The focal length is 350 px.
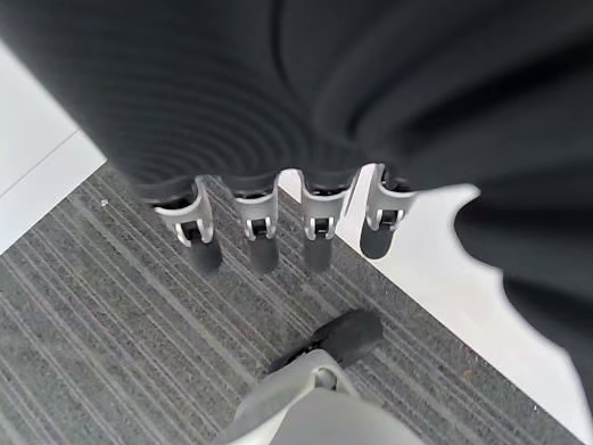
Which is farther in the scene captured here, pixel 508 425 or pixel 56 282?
pixel 56 282

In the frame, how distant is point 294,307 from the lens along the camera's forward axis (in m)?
0.534

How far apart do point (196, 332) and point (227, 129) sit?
515 millimetres

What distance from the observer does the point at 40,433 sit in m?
0.508

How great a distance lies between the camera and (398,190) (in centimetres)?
12.6

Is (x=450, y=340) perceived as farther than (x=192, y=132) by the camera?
Yes

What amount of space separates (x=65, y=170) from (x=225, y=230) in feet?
0.929

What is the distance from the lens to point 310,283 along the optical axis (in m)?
0.544

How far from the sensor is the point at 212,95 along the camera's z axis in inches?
2.65

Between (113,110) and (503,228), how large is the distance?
0.076m

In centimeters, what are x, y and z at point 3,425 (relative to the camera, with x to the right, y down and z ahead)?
(-41.9, 29.2, 51.4)

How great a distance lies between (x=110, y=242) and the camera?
1.936 ft

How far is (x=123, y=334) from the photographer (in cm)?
54.3

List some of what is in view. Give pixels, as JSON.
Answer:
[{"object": "striped grey carpet", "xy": [74, 380]}]

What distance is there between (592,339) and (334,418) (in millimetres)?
128

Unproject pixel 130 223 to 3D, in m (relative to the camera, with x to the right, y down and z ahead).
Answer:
(-0.269, 0.003, 0.598)

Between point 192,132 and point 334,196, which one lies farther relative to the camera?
point 334,196

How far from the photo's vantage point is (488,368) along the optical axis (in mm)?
498
